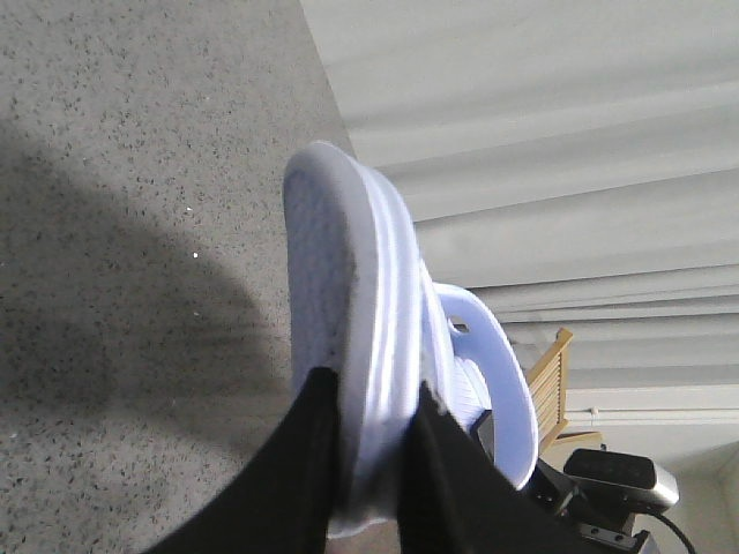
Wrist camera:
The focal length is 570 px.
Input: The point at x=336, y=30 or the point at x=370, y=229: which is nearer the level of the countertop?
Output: the point at x=336, y=30
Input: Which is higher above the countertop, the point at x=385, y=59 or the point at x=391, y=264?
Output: the point at x=391, y=264
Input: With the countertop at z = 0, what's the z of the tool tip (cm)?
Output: 15.4 cm
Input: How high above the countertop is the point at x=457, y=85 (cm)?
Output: 13.6 cm
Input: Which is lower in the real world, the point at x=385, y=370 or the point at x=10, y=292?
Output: the point at x=10, y=292
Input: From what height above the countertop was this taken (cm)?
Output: 18.5 cm
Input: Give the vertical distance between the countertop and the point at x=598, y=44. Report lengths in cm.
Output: 28.5 cm
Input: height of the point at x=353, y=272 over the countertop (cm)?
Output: 15.6 cm
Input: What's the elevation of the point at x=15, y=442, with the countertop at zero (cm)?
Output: 0.0 cm
